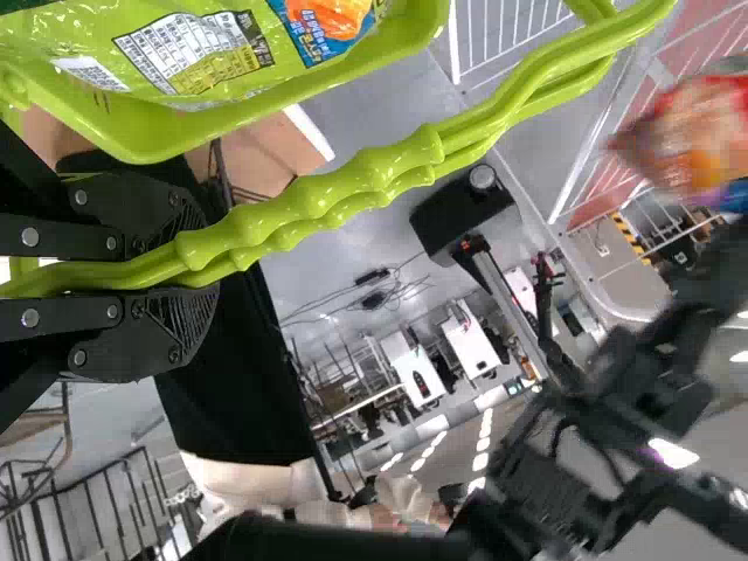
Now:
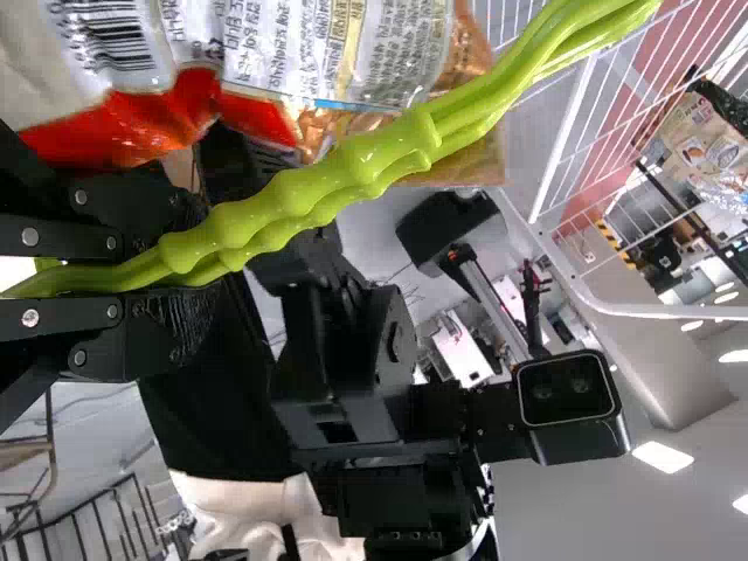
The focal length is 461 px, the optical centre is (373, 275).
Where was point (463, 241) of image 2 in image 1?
[477, 231]
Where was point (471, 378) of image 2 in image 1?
[478, 367]
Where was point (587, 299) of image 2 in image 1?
[602, 303]
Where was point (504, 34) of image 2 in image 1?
[530, 27]
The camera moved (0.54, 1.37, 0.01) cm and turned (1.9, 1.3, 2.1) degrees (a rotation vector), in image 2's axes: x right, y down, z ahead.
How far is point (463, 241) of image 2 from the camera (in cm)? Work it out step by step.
Match in image 1: (477, 231)
Lens distortion: small
Corrected for the turn = (477, 231) rotated by (-1.9, -1.3, -2.1) degrees = (464, 243)
Shift in y = 243 - 241 = 2 px, too small to triangulate
Depth ~ 259.4 cm
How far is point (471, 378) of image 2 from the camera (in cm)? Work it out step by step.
Match in image 1: (478, 367)
Lens distortion: small
Corrected for the turn = (478, 367) rotated by (-1.9, -1.3, -2.1) degrees = (471, 379)
Shift in y = 379 - 378 = 1 px, too small to triangulate
Depth ~ 588.3 cm
